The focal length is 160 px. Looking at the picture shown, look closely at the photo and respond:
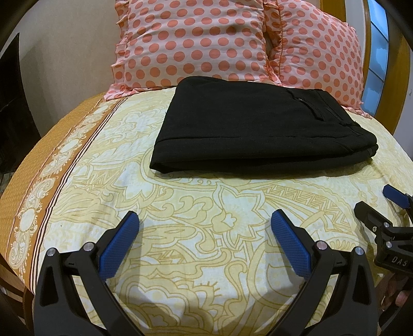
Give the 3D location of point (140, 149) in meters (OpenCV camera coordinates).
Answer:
(-0.074, -0.022, 0.169)

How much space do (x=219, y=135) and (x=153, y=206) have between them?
3.32 inches

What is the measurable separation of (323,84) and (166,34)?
481 millimetres

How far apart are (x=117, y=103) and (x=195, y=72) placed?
209mm

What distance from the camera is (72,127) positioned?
0.242 meters

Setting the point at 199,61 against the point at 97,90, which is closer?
the point at 199,61

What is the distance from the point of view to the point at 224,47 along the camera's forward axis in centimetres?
32.2

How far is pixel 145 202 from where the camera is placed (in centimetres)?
11.9

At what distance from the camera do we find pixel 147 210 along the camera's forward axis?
0.113 metres

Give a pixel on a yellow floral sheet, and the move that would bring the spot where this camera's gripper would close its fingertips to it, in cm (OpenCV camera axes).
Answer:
[194,232], offset (-0.8, 0.9, -2.9)

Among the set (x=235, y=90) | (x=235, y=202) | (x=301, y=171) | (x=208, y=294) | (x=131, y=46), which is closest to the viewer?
(x=208, y=294)

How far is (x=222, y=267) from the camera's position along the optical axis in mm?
84

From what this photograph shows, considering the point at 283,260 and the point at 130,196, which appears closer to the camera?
the point at 283,260

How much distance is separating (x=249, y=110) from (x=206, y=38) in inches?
11.50

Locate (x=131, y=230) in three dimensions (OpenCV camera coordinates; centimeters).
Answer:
(-4.9, 4.0, 9.1)

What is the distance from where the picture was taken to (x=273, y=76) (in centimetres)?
36.5

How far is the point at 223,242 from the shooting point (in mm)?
96

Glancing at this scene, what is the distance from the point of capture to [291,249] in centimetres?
7.0
